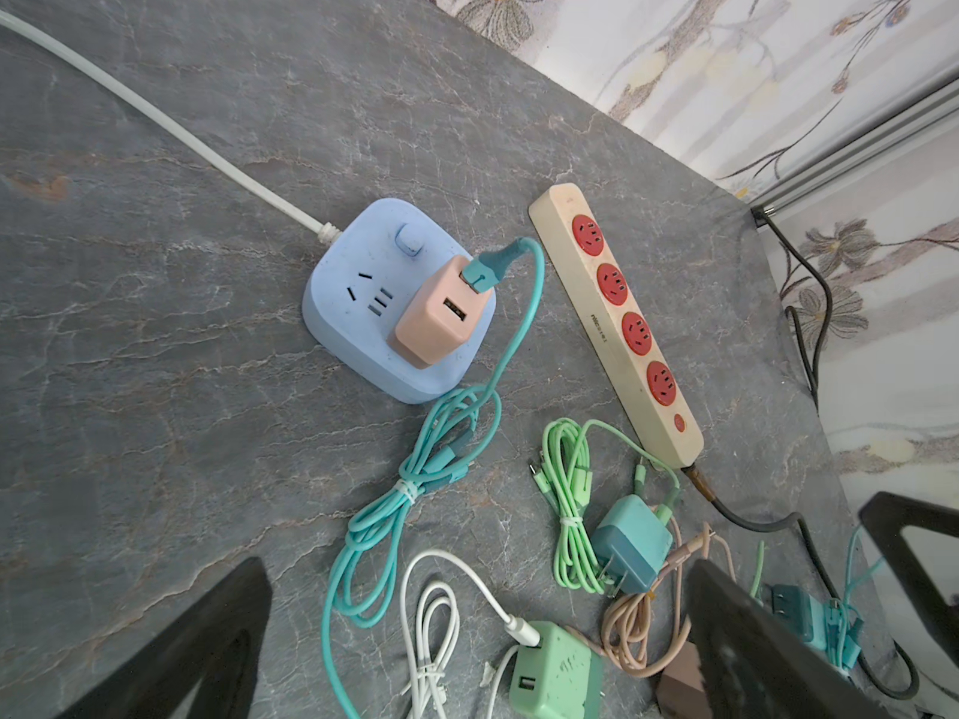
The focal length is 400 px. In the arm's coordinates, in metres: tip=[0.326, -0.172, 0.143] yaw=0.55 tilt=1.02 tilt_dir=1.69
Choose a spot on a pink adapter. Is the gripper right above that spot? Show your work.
Pink adapter: pixel (439, 318)
Where the gripper would land: (339, 565)
Error right in the image ≈ 0.012 m
Error up in the image ≈ 0.094 m
Image right, in the arm's axes = (cos(yaw), sin(yaw)) = (cos(0.55), sin(0.55)) = (0.853, 0.523)
Image up, in the arm's axes = (-sin(yaw), cos(yaw)) = (-0.523, 0.853)
Move = error right · image right + error up · image up = 0.012 · (0.853, 0.523) + 0.094 · (-0.523, 0.853) = (-0.039, 0.086) m
New position = tip + move = (0.326, -0.172) + (-0.039, 0.086) = (0.287, -0.086) m
Distance to move = √((-0.039)² + 0.086²) = 0.094 m
Lined up (within 0.02 m)? 0.094 ≥ 0.02, so no
